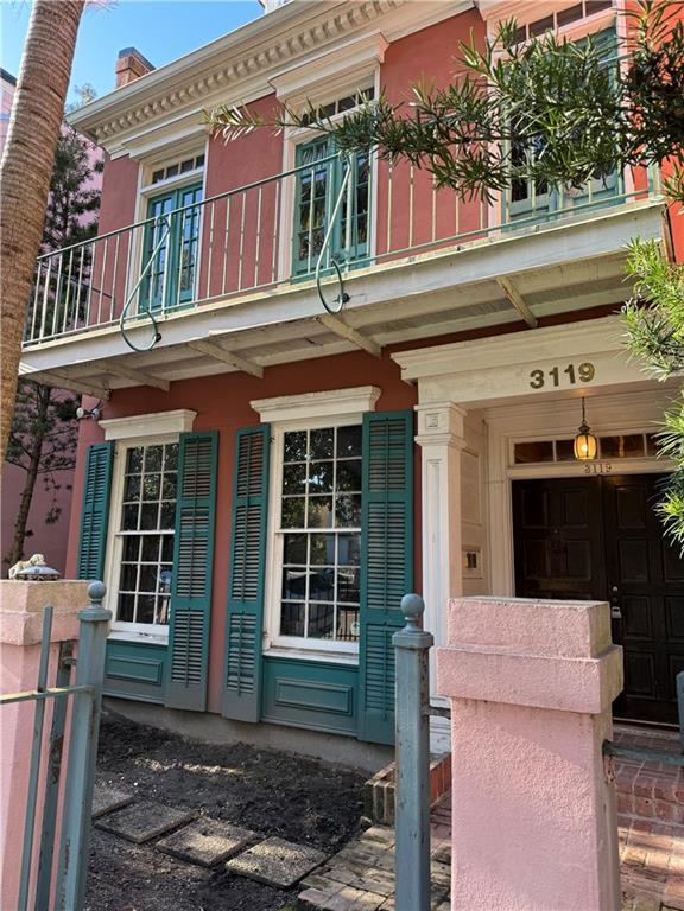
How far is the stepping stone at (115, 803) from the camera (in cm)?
439.1
